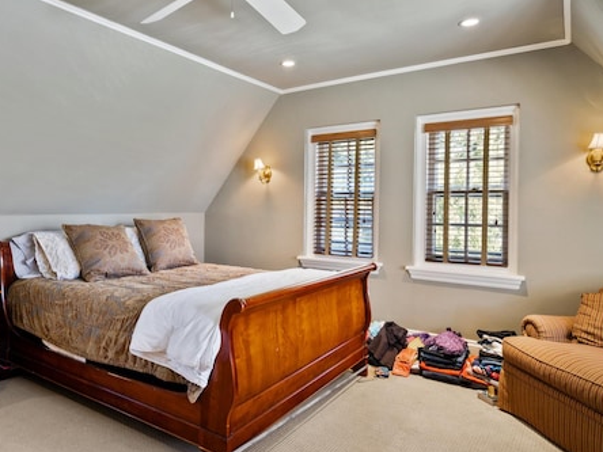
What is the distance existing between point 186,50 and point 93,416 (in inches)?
111

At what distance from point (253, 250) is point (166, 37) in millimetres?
2693

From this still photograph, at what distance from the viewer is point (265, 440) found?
259 centimetres

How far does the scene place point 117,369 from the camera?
258 cm

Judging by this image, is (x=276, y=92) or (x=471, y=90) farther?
(x=276, y=92)

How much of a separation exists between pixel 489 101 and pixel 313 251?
7.30ft

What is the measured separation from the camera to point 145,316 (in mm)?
2417

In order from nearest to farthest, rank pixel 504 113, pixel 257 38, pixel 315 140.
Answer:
1. pixel 257 38
2. pixel 504 113
3. pixel 315 140

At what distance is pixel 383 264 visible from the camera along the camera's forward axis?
4512 millimetres

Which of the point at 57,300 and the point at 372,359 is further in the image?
the point at 372,359

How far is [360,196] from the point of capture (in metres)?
4.68

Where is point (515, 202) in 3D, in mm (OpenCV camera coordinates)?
(1772, -200, 3957)

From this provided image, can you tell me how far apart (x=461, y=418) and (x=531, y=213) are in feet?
5.95

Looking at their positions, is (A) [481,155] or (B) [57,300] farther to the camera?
(A) [481,155]

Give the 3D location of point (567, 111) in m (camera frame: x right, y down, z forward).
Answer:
(2.06, -0.90, 3.73)

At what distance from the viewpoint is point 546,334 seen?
10.5 ft

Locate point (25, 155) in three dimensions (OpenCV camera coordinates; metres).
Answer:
(-2.17, -0.55, 3.25)

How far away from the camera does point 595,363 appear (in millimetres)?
2669

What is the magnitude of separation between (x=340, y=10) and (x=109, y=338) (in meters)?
2.56

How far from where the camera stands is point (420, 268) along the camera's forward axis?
14.1 feet

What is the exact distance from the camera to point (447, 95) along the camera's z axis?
13.7ft

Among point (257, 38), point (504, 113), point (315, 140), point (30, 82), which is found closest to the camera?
point (30, 82)

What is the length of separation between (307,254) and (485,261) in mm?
1748
